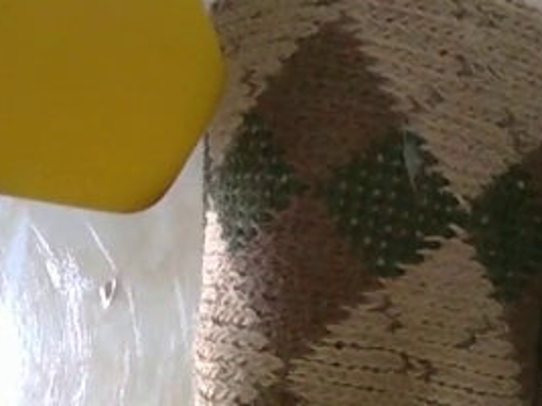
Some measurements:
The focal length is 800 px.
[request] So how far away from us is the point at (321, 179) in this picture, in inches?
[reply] around 3.3 inches
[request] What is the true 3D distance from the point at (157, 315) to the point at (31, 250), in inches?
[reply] around 2.0 inches
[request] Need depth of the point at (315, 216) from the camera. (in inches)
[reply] around 3.3 inches
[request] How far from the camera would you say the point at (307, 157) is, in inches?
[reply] around 3.3 inches
